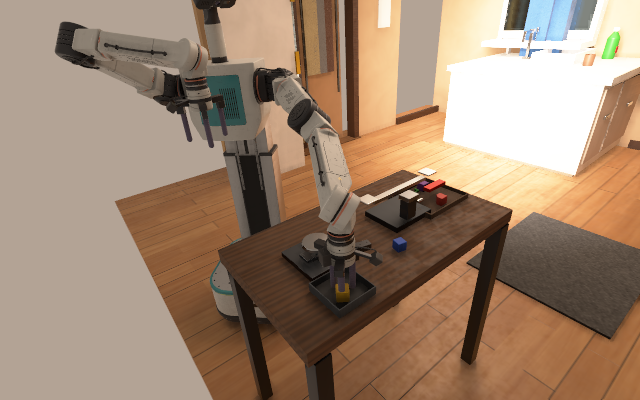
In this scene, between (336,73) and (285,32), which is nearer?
(285,32)

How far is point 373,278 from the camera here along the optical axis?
3.078 feet

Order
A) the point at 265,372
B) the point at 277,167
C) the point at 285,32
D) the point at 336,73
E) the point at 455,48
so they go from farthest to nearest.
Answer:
the point at 455,48, the point at 336,73, the point at 285,32, the point at 277,167, the point at 265,372

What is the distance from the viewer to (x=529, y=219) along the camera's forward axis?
2510 millimetres

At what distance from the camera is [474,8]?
4.33 m

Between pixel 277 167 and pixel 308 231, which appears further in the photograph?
pixel 277 167

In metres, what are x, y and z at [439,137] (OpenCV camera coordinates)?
(1.489, -0.779, 4.227)

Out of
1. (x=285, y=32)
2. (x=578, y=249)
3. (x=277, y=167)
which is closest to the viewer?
(x=277, y=167)

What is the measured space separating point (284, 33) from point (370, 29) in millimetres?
1384

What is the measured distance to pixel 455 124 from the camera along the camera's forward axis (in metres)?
3.82

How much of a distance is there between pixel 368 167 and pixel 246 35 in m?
1.69

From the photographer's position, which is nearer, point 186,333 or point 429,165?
point 186,333

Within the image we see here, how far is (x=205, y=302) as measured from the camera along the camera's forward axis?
2.00 meters

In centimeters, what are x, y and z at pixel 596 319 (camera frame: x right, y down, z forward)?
(139.0, 60.1, 170.5)

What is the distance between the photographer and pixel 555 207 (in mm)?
2664

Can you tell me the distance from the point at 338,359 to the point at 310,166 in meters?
2.36

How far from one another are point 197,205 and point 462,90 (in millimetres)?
2949

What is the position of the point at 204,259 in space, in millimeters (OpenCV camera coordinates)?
(-804, 414, 2362)

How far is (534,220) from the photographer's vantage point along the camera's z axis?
8.186ft

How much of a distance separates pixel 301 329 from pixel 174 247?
1997 mm

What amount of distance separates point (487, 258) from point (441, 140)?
122.89 inches

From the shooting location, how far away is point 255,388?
1.52 metres

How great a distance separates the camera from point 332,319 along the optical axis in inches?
32.36
